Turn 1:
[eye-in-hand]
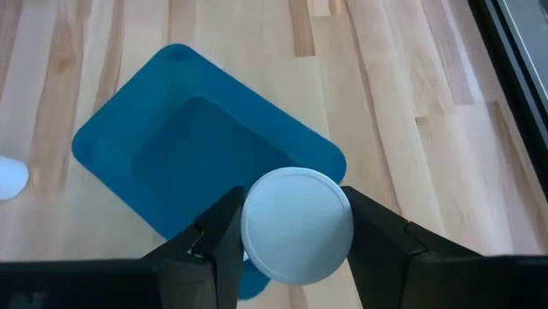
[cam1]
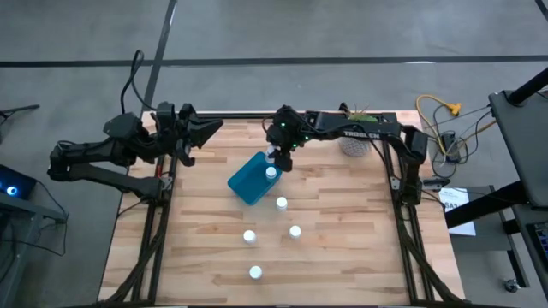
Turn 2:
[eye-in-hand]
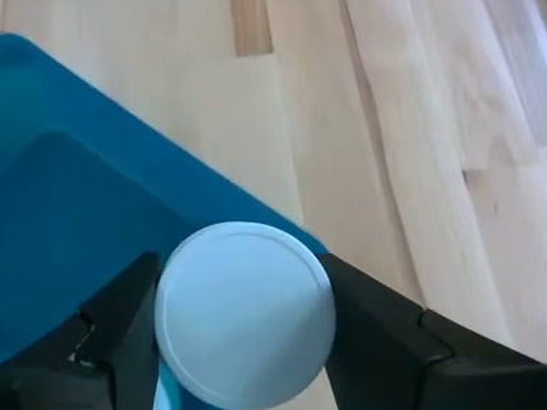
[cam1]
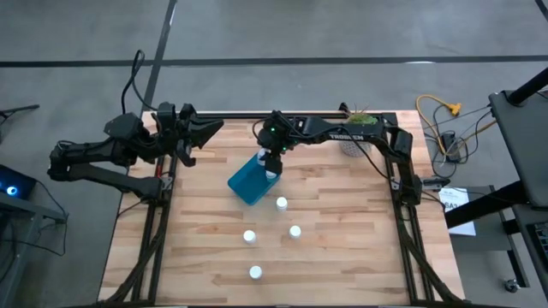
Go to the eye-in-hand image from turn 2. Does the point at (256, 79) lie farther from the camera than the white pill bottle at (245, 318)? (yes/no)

yes

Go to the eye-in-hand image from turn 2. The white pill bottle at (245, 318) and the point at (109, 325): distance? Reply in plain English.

My estimate is 3 cm.

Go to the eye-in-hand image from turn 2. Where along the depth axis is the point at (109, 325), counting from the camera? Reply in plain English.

7 cm or so.

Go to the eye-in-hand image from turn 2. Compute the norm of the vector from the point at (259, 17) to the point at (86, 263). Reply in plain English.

Just about 18 cm.

